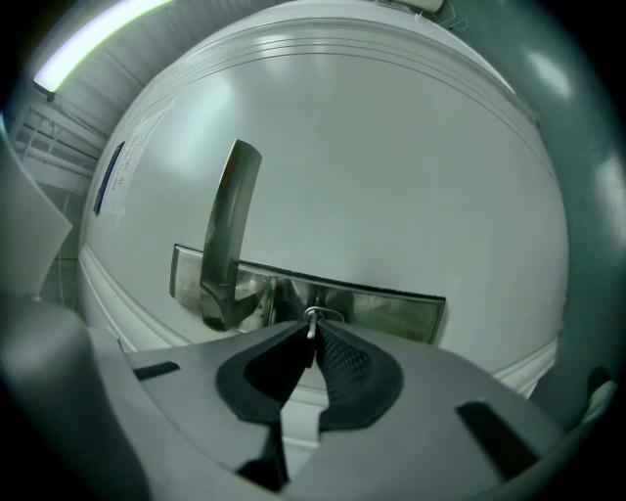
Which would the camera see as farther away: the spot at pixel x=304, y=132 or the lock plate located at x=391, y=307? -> the spot at pixel x=304, y=132
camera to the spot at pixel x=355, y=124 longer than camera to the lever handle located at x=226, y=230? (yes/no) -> yes
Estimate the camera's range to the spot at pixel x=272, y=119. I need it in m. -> approximately 0.154 m
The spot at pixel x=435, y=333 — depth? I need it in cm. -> approximately 11.8 cm
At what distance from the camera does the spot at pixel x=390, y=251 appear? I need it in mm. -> approximately 131 mm
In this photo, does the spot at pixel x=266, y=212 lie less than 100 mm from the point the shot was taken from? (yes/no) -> no
